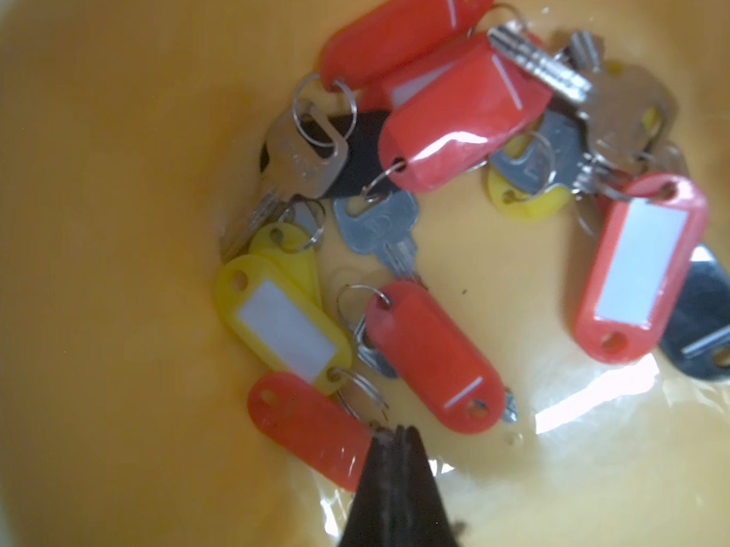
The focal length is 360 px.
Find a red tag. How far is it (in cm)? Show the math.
Position in the image: (423, 344)
Opposite edges: (389, 306), (493, 425)
Size in the image = sqrt((493 - 389)**2 + (425 - 306)**2) = 158 px
Actual size ~ 4.4 cm
Depth = focal length * actual size / size in the image = 360 * 4.4 / 158 = 10.0 cm
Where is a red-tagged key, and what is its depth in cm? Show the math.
Position in the image: (655, 228)
Opposite edges: (609, 363), (672, 174)
Size in the image = sqrt((672 - 609)**2 + (363 - 174)**2) = 199 px
Actual size ~ 4.9 cm
Depth = focal length * actual size / size in the image = 360 * 4.9 / 199 = 8.9 cm
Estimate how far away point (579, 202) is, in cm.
10.1
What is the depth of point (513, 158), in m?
0.099
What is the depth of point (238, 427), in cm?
10.1
